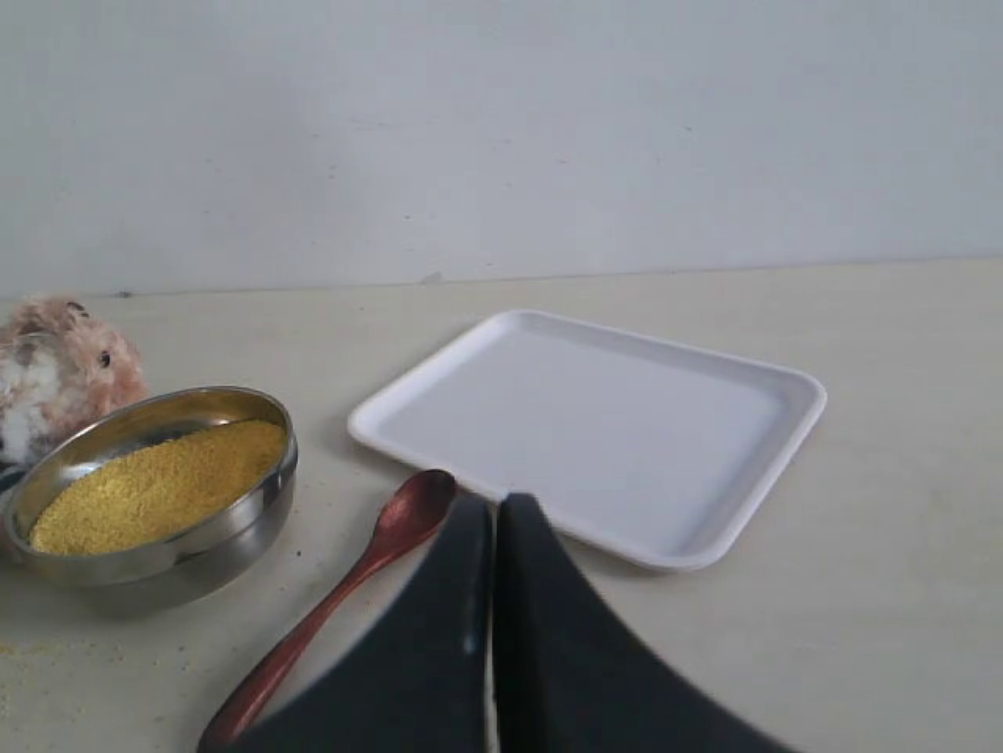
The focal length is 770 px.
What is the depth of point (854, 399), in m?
0.474
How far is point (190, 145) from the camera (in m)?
0.694
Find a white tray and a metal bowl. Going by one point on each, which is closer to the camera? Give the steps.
White tray: pixel (649, 446), depth ~ 45.8 cm
Metal bowl: pixel (173, 571), depth ~ 35.7 cm
Comparison: 35.7 < 45.8
Closer to the camera: metal bowl
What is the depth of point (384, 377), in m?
0.574
